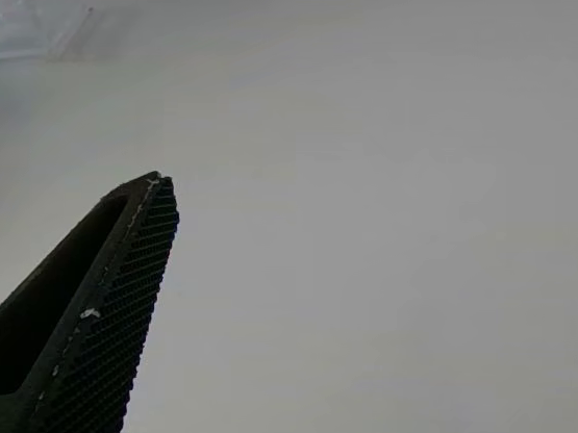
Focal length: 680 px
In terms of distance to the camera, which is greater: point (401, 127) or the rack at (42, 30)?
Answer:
rack at (42, 30)
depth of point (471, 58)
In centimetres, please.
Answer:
46.3
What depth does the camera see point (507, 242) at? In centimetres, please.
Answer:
32.9
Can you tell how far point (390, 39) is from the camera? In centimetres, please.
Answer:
50.1
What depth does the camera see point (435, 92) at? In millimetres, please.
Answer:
439
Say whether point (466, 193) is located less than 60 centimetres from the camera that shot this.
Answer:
yes
